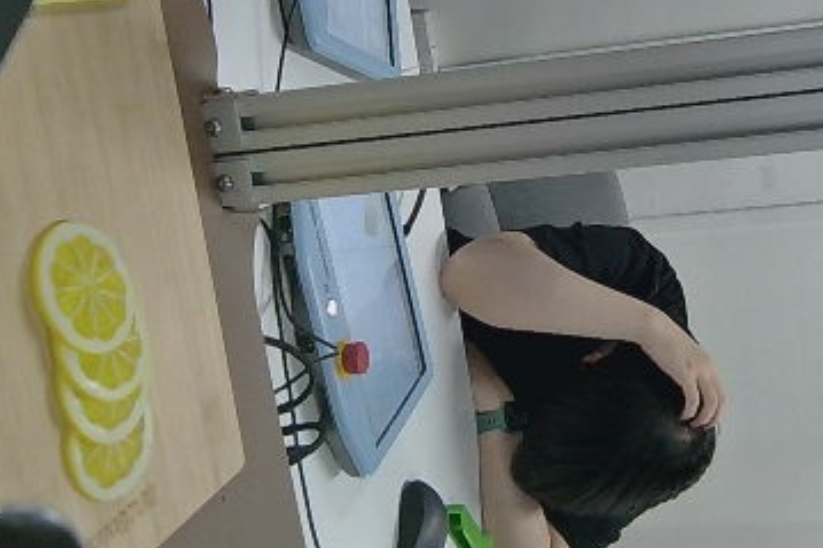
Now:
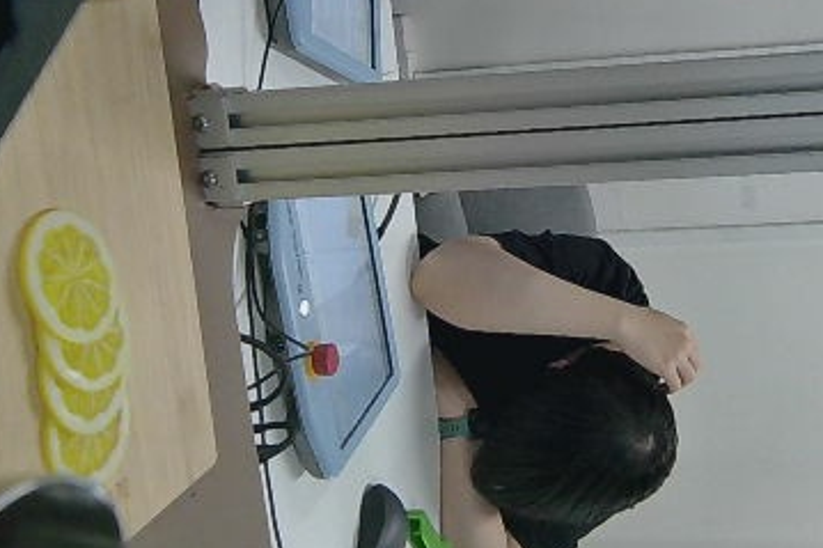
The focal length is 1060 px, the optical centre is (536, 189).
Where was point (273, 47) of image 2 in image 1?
[290, 48]
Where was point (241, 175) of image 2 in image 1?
[257, 177]
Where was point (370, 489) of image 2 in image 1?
[408, 485]
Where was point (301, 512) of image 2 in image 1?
[338, 511]
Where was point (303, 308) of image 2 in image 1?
[331, 308]
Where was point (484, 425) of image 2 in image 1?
[522, 418]
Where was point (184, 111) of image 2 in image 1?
[197, 116]
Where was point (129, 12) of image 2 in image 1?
[134, 19]
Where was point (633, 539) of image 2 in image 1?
[681, 527]
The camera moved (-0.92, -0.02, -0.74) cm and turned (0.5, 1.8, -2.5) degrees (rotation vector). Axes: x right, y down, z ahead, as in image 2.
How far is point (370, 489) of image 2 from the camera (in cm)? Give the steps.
Match in image 1: (408, 485)
Lens distortion: small
With the camera's turn undone = (408, 485) rotated by (-0.5, -1.8, 2.5) degrees = (361, 490)
Parallax in x = 361 − 370 = -9 px, too small to triangulate
Depth by eye ≈ 112.7 cm
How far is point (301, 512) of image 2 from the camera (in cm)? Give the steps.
Match in image 1: (338, 511)
Lens distortion: small
With the camera's turn undone = (338, 511) rotated by (-0.5, -1.8, 2.5) degrees = (289, 514)
Parallax in x = 289 − 301 = -12 px
Pixels from centre = 289 − 536 = -247 px
Depth = (focal length × move right − pixels from centre × move ahead) / parallax = (1060 × (-0.92) − (-247) × (-0.74)) / (-12) = (-975.2 − 182.78) / (-12) = -1157.98 / (-12) = 96.5 cm
